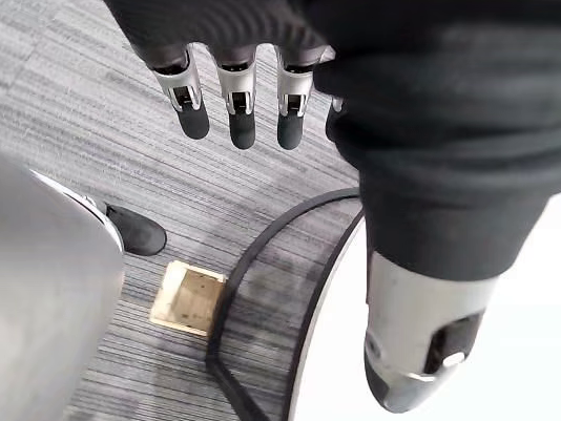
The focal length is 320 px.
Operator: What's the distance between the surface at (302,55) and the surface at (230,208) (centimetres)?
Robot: 49.4 centimetres
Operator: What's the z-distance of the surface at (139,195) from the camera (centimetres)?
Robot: 56.5 centimetres
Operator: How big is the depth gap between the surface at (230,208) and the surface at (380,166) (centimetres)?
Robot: 54.8 centimetres
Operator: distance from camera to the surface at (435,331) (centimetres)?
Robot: 7.4 centimetres
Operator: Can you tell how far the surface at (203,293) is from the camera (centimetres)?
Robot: 55.3 centimetres
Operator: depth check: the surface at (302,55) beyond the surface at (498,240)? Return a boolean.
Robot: true
